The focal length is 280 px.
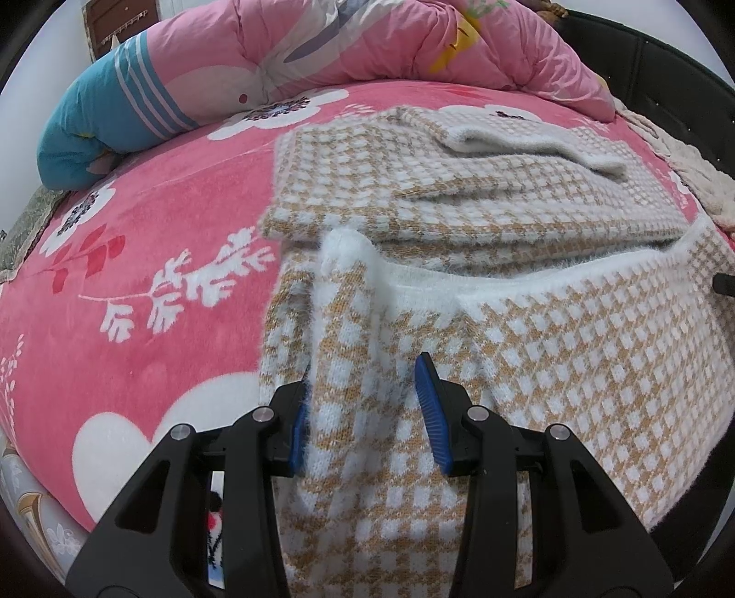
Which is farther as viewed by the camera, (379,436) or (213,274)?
(213,274)

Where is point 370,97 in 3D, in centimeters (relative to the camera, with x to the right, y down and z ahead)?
(0.1, -32.1, 38.7)

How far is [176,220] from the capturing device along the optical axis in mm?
207

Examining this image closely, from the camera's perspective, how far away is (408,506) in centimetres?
8.3

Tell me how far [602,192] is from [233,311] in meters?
0.28

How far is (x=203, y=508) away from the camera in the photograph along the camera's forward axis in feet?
0.17

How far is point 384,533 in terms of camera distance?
0.08 metres

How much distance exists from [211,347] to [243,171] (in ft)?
0.63

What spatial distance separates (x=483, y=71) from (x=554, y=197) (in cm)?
50.9

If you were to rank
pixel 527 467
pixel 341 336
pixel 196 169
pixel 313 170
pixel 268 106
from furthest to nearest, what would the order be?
pixel 268 106
pixel 196 169
pixel 313 170
pixel 341 336
pixel 527 467

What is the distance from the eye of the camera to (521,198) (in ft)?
0.52

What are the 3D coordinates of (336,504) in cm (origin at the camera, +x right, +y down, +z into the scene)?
(-1.1, 7.1, 7.5)

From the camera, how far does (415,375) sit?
110 millimetres

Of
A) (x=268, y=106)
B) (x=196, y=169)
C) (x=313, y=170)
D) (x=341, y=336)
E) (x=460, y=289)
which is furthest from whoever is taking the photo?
(x=268, y=106)

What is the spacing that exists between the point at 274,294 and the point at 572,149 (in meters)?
0.27

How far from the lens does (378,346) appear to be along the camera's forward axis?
10.7cm

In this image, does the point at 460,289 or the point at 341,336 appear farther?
the point at 460,289

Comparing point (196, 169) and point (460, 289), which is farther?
point (196, 169)

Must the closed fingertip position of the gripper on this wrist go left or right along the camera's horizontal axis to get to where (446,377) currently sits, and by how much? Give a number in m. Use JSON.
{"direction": "right", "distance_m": 0.032}

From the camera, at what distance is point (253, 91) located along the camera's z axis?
1.364ft

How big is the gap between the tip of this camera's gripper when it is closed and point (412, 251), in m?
0.06

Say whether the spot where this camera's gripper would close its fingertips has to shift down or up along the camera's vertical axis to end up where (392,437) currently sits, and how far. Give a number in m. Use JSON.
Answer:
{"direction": "down", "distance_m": 0.021}

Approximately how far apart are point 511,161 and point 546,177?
29 mm

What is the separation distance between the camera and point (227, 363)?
5.02 inches

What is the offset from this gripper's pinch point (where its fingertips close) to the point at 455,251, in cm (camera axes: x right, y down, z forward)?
(4.4, -5.6, 1.1)

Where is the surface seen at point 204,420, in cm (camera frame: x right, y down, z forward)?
(-8.0, 6.1, 10.9)
